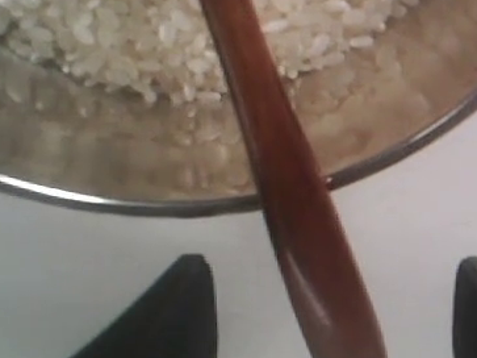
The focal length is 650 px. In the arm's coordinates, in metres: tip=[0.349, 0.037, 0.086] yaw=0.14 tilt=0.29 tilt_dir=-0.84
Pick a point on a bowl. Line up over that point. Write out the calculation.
Bowl: pixel (3, 121)
Spot straight below the gripper: (282, 107)
Offset right in the picture: about -0.055 m
Offset up in the picture: about 0.033 m (measured parallel to the ground, though from here the point appears below the landing spot)
Picture right, in the arm's axes = (cos(yaw), sin(yaw)) = (cos(0.14), sin(0.14)) = (0.990, 0.140)
Picture up, in the arm's axes = (-sin(yaw), cos(yaw)) = (-0.140, 0.990)
Move = offset right * picture right + offset up * picture up = -0.055 * (0.990, 0.140) + 0.033 * (-0.140, 0.990) = (-0.059, 0.025) m
New position = tip + move = (0.349, 0.037) + (-0.059, 0.025) = (0.290, 0.062) m
Length of the move = sqrt((-0.059)^2 + 0.025^2) = 0.064 m
Already lined up (within 0.02 m)? 0.064 >= 0.02, so no
